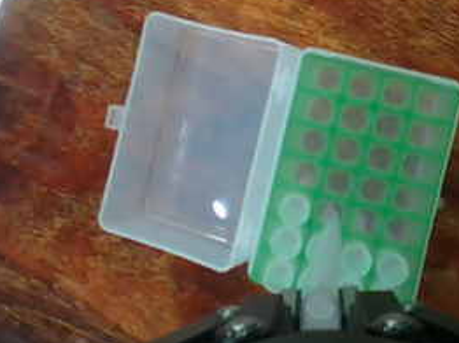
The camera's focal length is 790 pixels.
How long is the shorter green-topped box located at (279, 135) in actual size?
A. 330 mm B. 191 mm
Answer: B.
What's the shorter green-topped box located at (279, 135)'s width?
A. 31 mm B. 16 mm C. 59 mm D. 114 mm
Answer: D.
